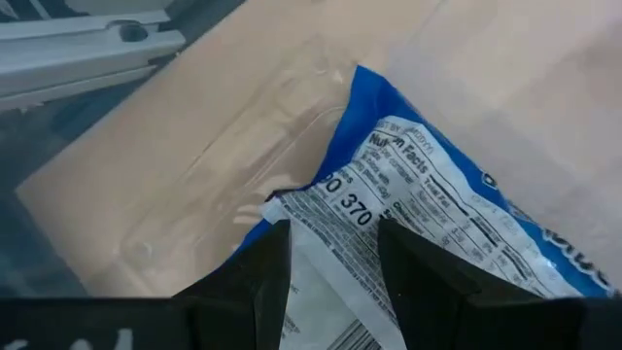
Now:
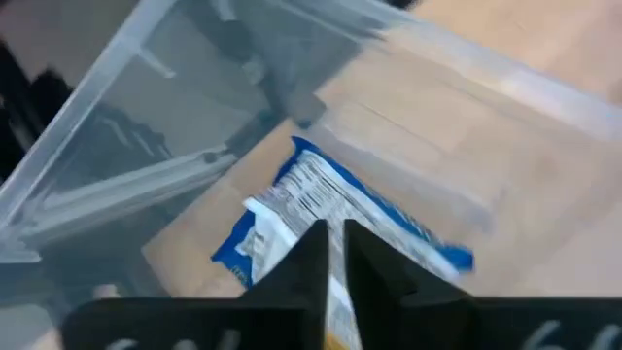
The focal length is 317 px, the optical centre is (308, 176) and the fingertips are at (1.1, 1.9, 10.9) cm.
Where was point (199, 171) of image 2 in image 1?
[111, 53]
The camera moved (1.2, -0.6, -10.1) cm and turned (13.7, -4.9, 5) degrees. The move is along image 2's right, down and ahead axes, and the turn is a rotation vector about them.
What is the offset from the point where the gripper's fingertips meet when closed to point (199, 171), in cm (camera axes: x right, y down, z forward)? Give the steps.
Same point in image 1: (111, 53)
Lens distortion: small
Without the rotation = (111, 53) rotated by (-13.7, 4.9, -5) degrees = (150, 152)
Shift in x = 150 - 199 = -49 px
Pixels from centre = 150 - 308 = -158 px
Depth = (focal length × move right - pixels from centre × move ahead) / shift = (317 × 1.2 - (-158) × (-10.1)) / (-49) = (380.4 - 1595.8) / (-49) = -1215.4 / (-49) = 24.8 cm
Right of the camera = (x - centre x) × depth / focal length = (199 - 308) × 24.8 / 317 = -8.5 cm
Down from the camera = (y - centre y) × depth / focal length = (171 - 176) × 24.8 / 317 = -0.4 cm
Offset = (right, down, depth) - fingertips = (-8.5, -0.4, 24.8) - (1.1, 1.9, 10.9) = (-9.6, -2.3, 13.9) cm
If I closed now, would that point be between the fingertips? no
